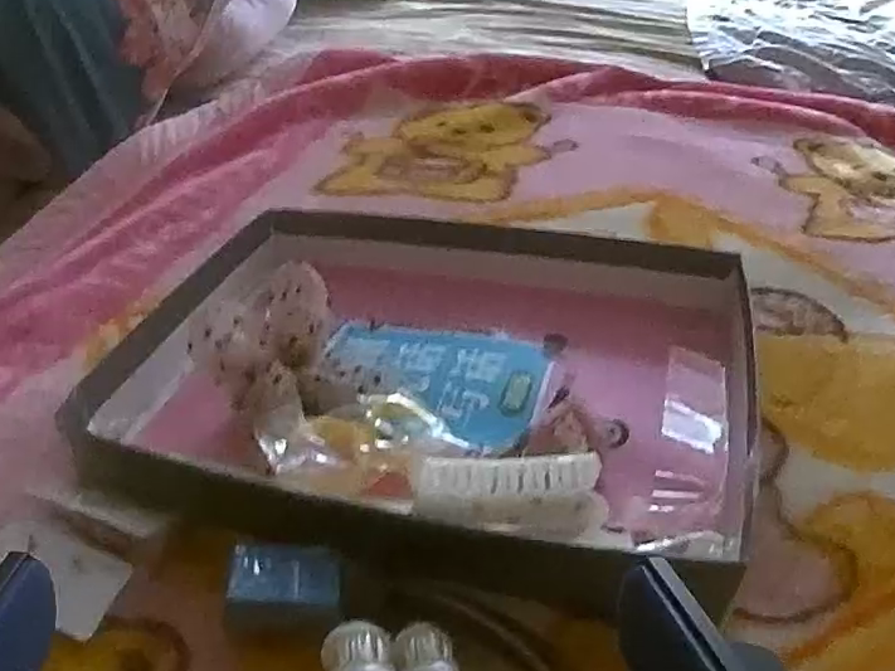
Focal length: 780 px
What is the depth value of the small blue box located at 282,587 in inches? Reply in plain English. Relative to the camera, the small blue box located at 282,587 sits at a depth of 10.7 inches.
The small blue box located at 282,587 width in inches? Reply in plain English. The real-world width of the small blue box located at 282,587 is close to 1.6 inches.
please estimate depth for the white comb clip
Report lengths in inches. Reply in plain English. Relative to the camera, the white comb clip sits at a depth of 10.8 inches.
